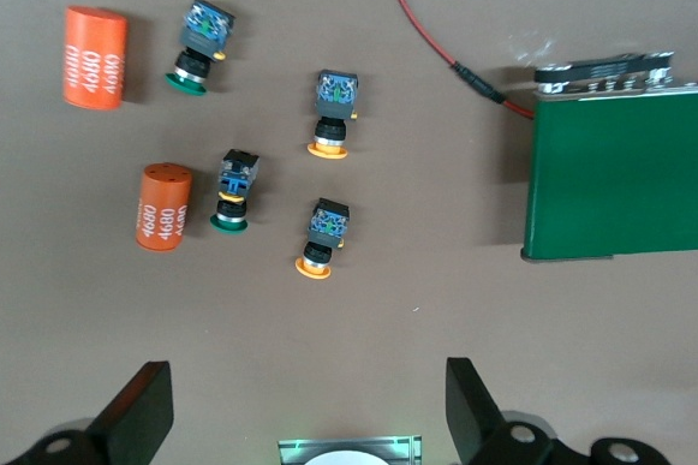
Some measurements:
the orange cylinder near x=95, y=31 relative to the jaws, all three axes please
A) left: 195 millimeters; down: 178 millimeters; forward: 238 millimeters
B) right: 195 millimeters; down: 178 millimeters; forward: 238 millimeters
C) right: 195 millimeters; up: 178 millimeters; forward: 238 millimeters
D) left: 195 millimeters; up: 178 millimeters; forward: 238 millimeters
D
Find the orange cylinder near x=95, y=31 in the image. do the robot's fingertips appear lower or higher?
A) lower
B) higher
A
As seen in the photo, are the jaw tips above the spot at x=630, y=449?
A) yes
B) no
A
